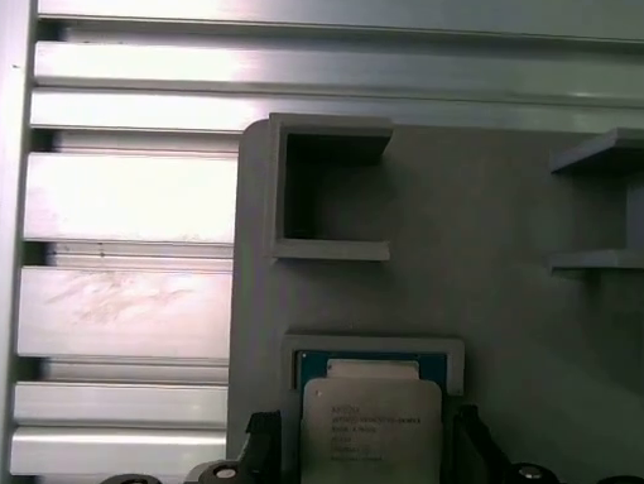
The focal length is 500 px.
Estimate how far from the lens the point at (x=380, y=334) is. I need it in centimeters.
16.8 cm.
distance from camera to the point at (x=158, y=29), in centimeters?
18.1 cm.
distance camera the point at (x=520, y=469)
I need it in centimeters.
11.4 cm.
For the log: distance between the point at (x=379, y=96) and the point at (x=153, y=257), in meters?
0.098 m.
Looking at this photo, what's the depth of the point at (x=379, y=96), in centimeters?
17.9 cm.
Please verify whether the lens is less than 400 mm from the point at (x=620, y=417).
Yes.
